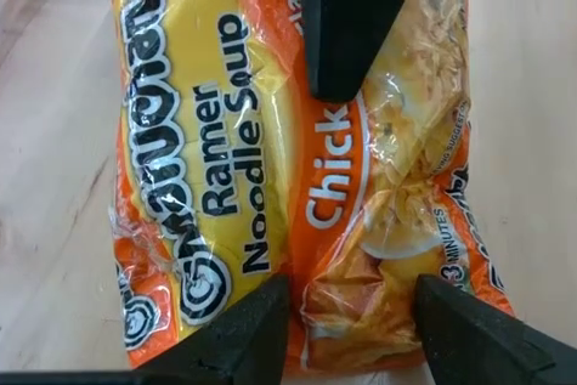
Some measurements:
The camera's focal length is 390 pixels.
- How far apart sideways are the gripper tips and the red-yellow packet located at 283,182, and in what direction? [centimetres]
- 1.9 centimetres to the left
